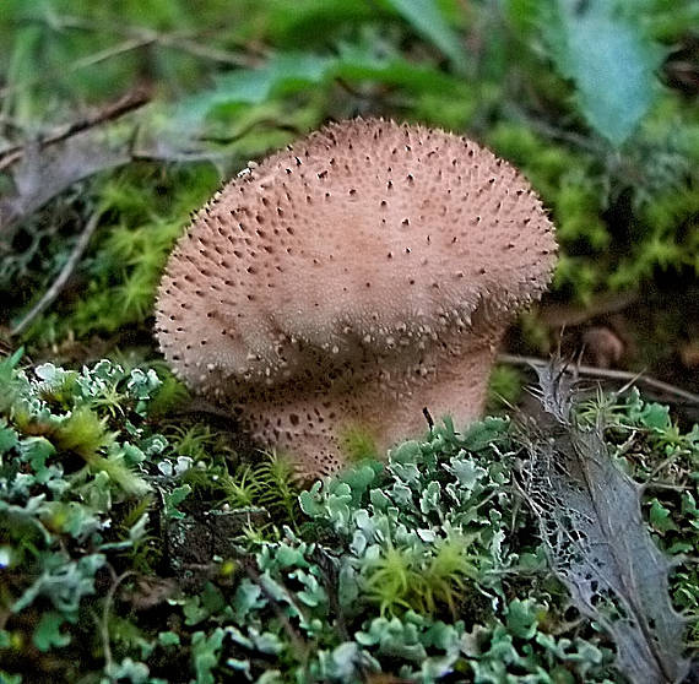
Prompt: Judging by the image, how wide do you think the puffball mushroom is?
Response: It's about 39 mm across.

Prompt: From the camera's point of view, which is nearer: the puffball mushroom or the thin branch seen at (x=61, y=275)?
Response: That would be the puffball mushroom.

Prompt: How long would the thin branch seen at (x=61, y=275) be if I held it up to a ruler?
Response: Around 18 mm long.

